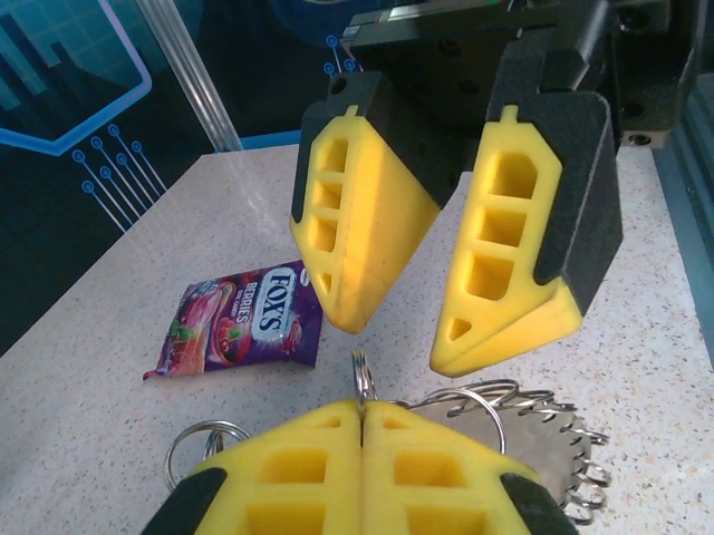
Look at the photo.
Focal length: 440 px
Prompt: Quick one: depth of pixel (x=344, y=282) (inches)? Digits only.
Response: 5

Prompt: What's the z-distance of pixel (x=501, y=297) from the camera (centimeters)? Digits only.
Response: 11

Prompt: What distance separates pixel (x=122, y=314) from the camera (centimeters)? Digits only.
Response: 51

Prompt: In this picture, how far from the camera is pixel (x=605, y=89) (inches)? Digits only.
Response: 4

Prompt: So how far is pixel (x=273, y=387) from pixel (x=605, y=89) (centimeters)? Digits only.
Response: 34

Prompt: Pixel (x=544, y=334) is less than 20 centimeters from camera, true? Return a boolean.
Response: True

